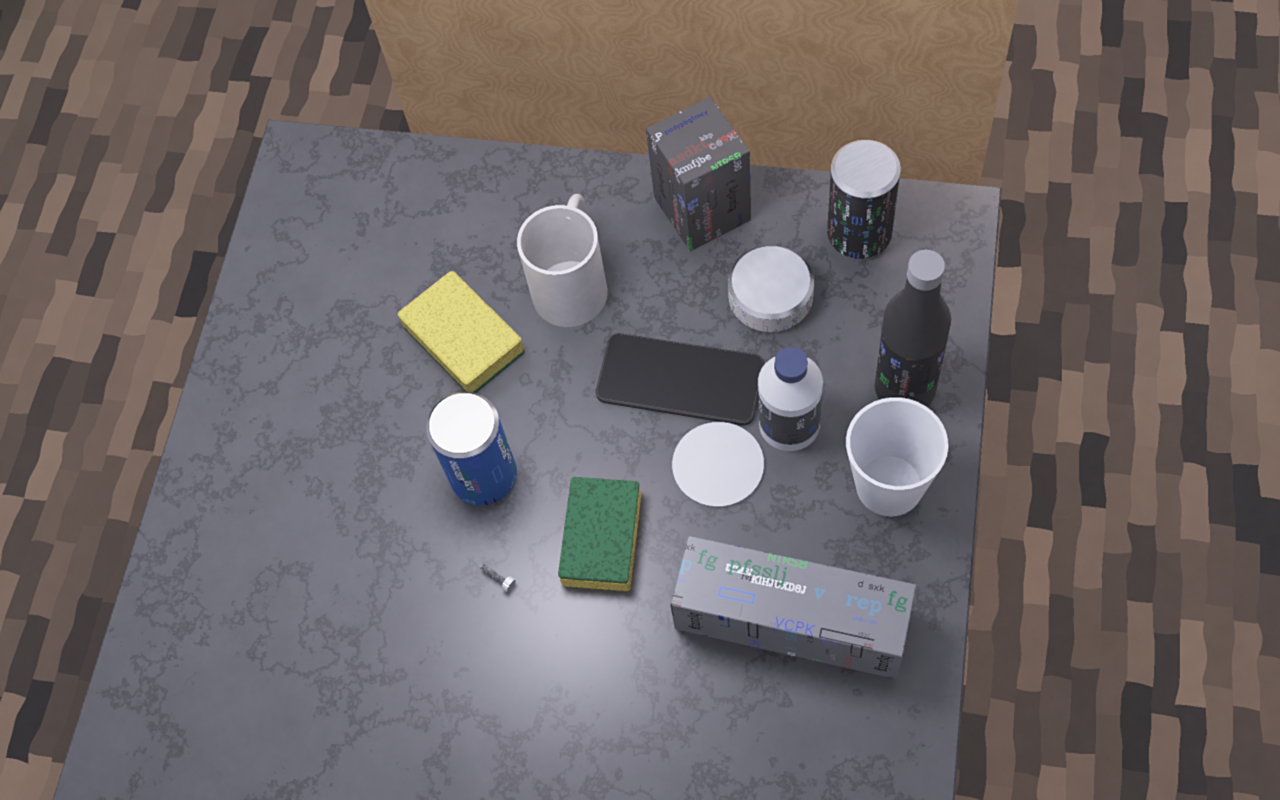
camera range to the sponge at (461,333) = 1.6 m
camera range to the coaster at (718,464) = 1.5 m
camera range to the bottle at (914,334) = 1.4 m
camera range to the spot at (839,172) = 1.5 m
